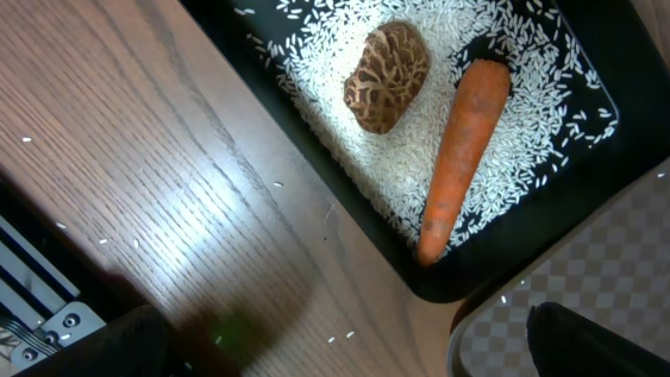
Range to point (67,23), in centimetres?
Approximately 24.3 centimetres.
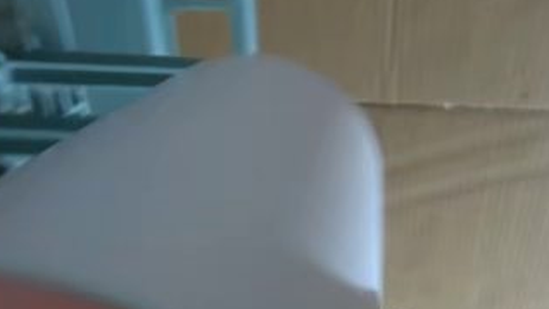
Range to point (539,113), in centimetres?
Approximately 37.6 centimetres.
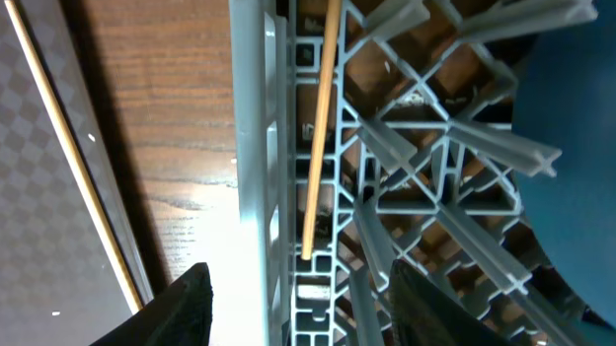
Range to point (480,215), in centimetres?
Approximately 20.5 centimetres.
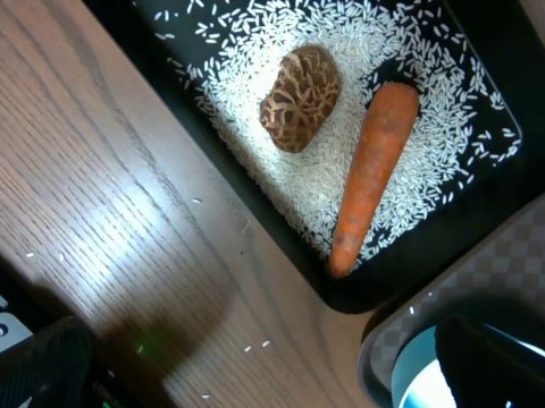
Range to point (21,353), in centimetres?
Approximately 7.0 centimetres.
